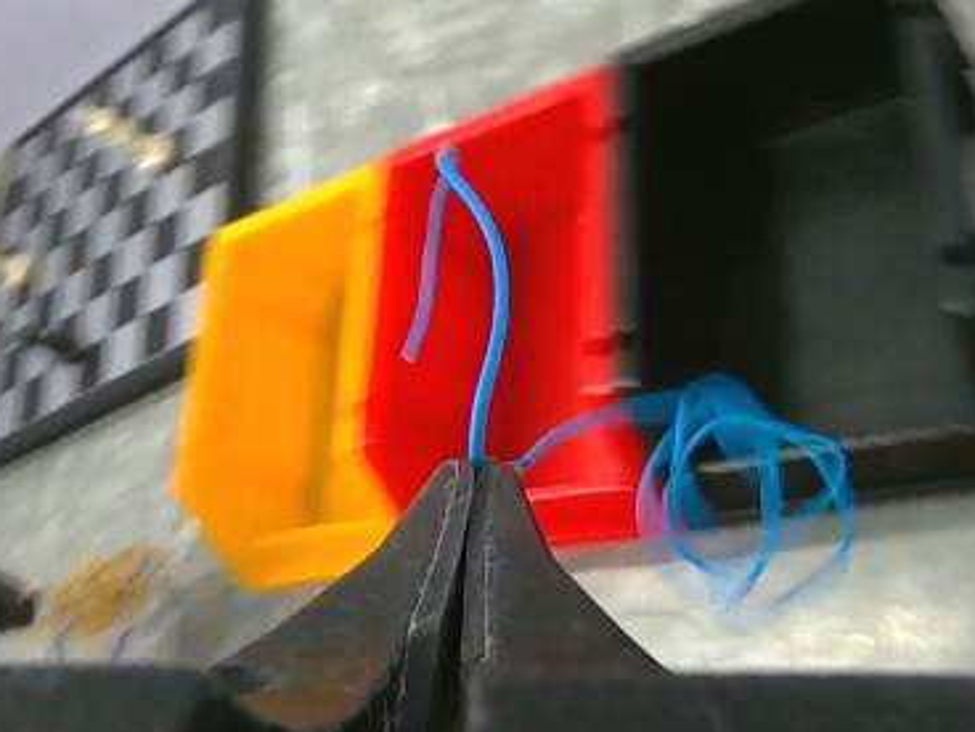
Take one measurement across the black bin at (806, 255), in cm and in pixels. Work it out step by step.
Physical size ≈ 11.8 cm
Edge pixels: (624, 246), (969, 207)
Size in the image = √((969 − 624)² + (246 − 207)²) = 347 px
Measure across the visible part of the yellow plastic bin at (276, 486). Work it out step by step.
Physical size ≈ 18.1 cm
Edge pixels: (277, 208), (288, 585)
Size in the image = √((288 − 277)² + (585 − 208)²) = 377 px
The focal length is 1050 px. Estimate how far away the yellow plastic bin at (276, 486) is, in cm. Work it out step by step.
Depth = focal length × physical size ÷ size in the image = 1050 × 18.1 ÷ 377 = 50.4 cm
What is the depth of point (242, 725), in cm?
4.0
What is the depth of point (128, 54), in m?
0.819
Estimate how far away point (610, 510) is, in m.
0.387
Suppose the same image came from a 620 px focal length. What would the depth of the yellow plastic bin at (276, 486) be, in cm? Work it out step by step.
Depth = focal length × physical size ÷ size in the image = 620 × 18.1 ÷ 377 = 29.8 cm
